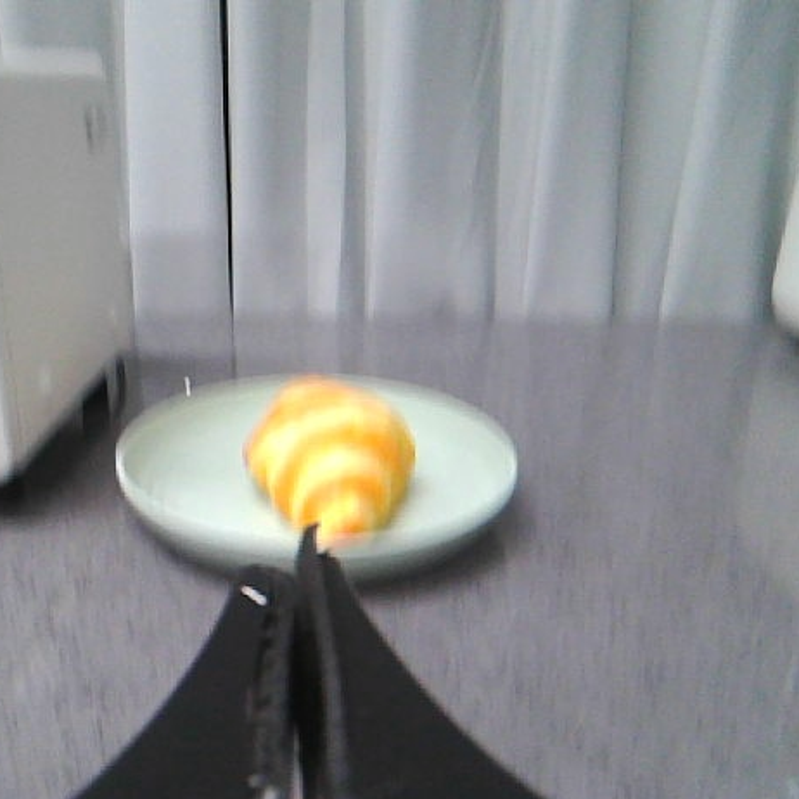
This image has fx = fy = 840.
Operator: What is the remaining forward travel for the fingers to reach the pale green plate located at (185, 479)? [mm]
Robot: about 295 millimetres
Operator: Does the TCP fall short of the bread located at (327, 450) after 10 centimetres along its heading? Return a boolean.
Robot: true
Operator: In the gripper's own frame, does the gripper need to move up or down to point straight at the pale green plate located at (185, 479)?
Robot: down
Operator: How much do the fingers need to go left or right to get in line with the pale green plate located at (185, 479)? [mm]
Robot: left: 48 millimetres
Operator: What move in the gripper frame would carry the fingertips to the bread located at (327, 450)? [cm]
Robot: right: 2.2 centimetres; down: 8.7 centimetres; forward: 25.3 centimetres
